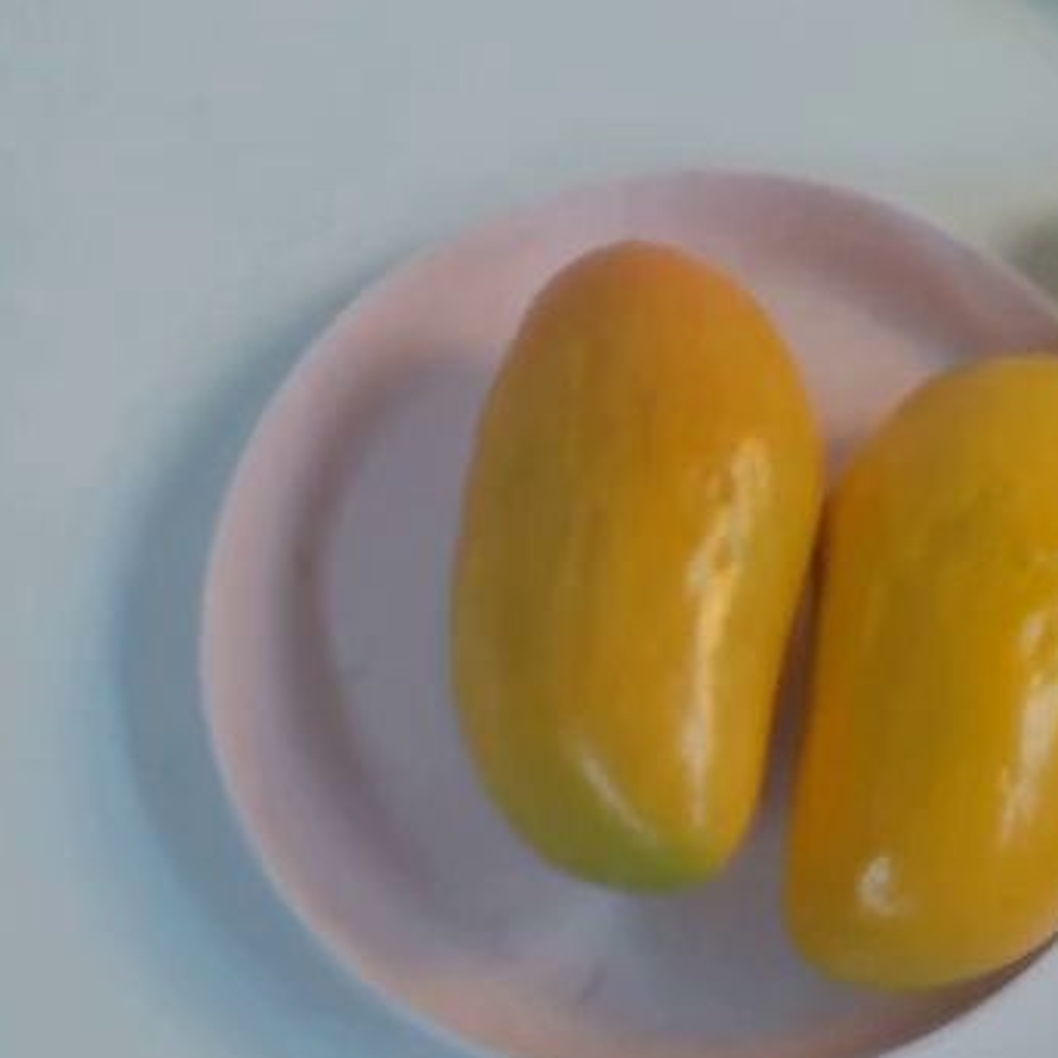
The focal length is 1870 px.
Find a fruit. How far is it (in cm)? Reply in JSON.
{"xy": [643, 498], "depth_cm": 31.4}
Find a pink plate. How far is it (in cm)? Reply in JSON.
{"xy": [553, 976], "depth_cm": 33.8}
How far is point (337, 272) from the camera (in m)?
0.411
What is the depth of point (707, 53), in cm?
44.2
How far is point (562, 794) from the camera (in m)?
0.303
